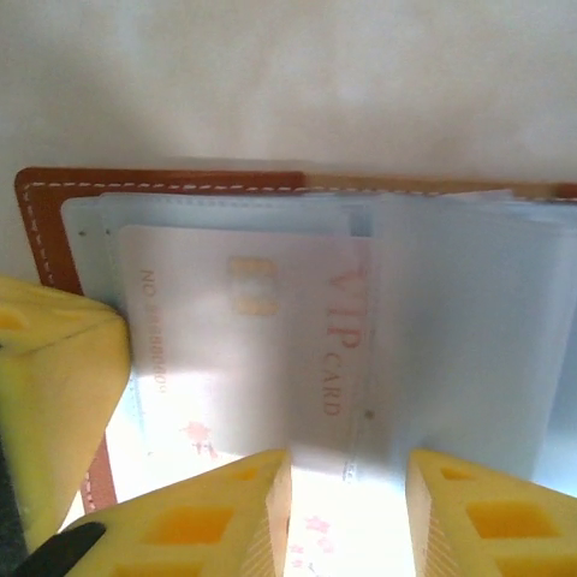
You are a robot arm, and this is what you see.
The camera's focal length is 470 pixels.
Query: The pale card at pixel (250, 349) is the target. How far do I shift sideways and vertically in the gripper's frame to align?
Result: left 2.0 cm / up 2.2 cm
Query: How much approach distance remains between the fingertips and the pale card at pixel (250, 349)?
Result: 1.1 cm
